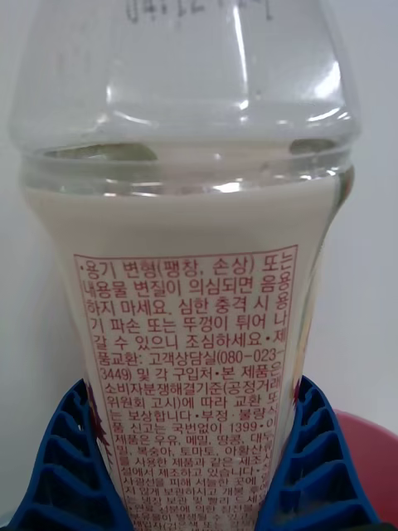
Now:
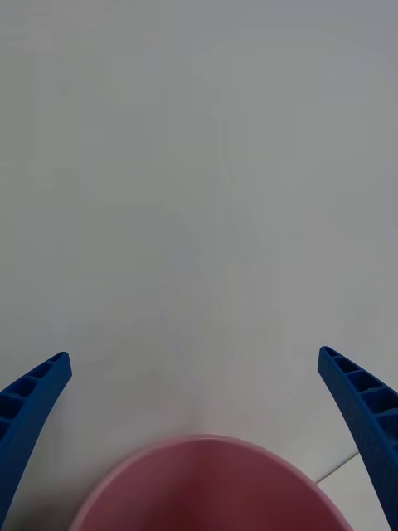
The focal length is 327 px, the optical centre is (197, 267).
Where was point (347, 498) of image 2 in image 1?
out of view
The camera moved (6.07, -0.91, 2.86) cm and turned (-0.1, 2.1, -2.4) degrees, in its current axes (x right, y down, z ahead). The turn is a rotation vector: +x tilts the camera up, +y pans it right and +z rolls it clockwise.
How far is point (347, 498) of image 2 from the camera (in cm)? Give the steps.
Match in image 1: out of view, so can't triangulate
Depth by eye ≈ 39.8 cm
